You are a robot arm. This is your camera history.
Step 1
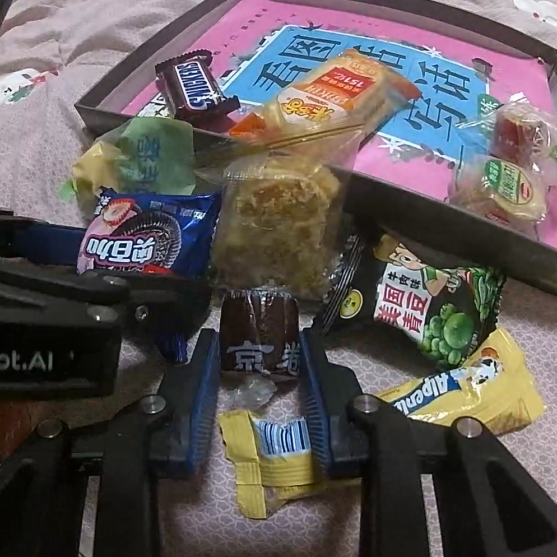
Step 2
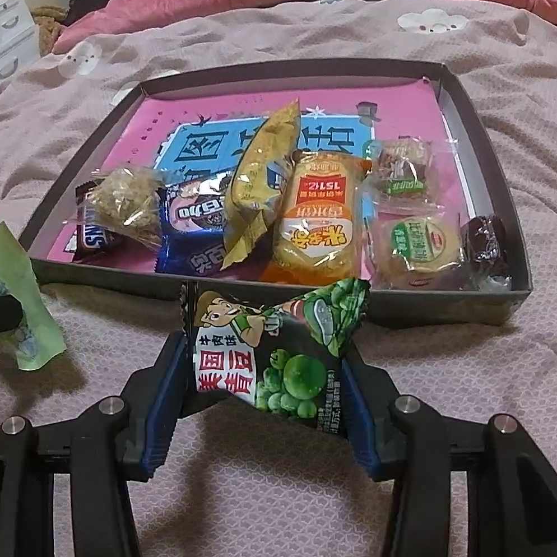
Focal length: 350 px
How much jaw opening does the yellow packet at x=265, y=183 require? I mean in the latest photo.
Approximately 25 mm.
